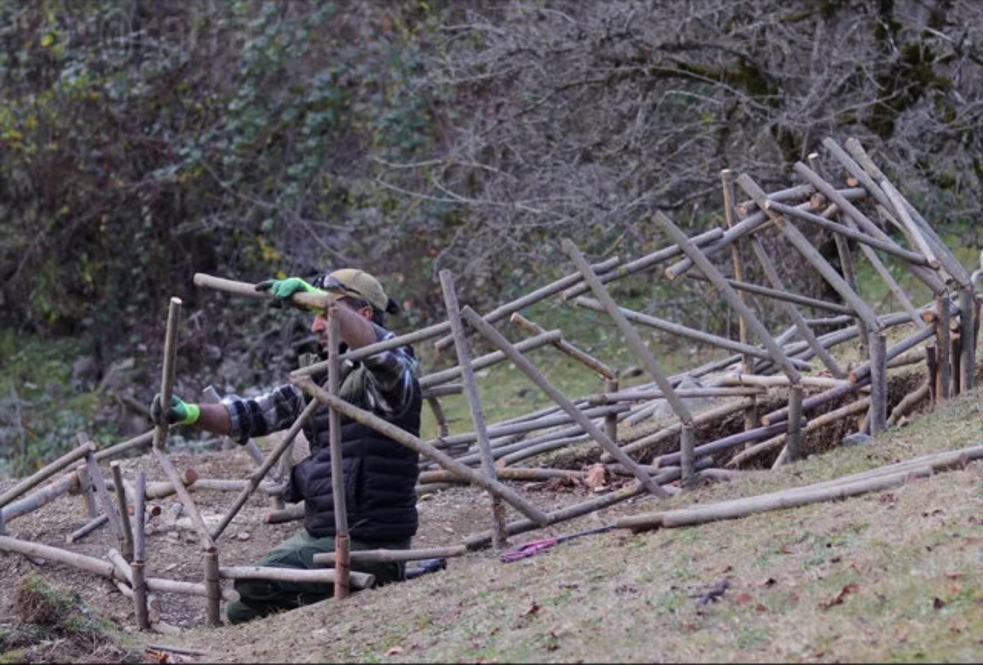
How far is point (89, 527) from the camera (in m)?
15.410
